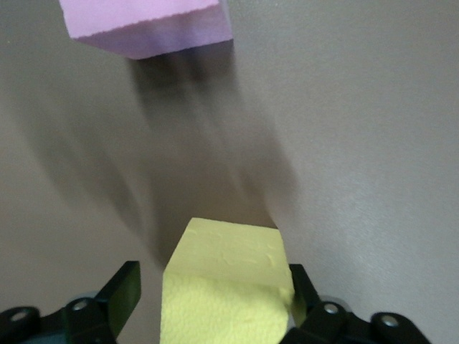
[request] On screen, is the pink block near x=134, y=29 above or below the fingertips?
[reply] above
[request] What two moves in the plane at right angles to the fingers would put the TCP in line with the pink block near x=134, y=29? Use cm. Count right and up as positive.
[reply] [-2.7, 12.3]
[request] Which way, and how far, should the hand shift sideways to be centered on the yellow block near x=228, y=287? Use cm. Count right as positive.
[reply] 0.9
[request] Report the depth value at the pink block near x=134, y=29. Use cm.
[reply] 10.6
